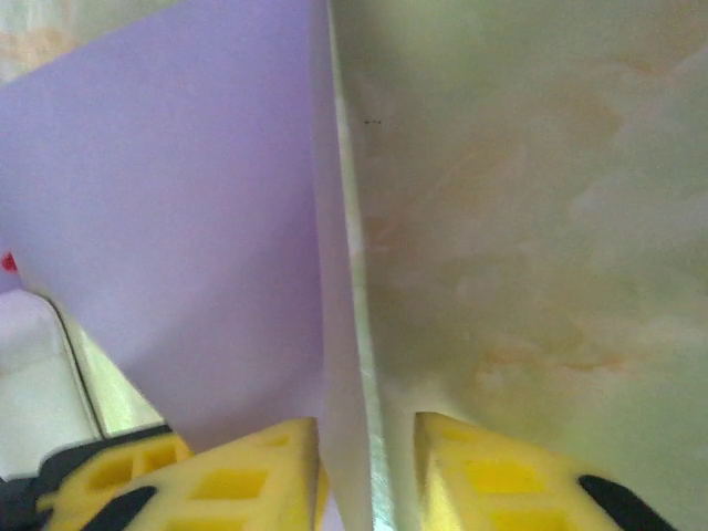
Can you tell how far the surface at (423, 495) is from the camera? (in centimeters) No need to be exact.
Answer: Close to 8 cm.
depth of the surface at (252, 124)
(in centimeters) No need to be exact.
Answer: That's 12 cm.
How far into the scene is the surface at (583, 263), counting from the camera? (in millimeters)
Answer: The surface at (583, 263) sits about 72 mm away.
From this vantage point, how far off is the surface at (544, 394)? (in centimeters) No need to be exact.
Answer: Looks like 8 cm.
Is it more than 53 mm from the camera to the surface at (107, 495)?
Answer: Yes.
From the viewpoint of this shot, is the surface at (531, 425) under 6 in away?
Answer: Yes.
